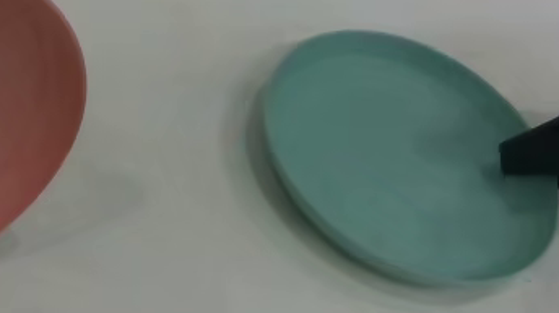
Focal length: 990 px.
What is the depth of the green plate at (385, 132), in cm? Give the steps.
Real span ≈ 19.7 cm
Edge pixels: (296, 49), (518, 270)
Span in the image = √((518 - 296)² + (270 - 49)²) = 313 px
Distance = focal length × real span / span in the image = 990 × 19.7 / 313 = 62.3 cm
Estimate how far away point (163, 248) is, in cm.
54.4
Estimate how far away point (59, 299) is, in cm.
50.4
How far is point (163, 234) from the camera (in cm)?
55.0
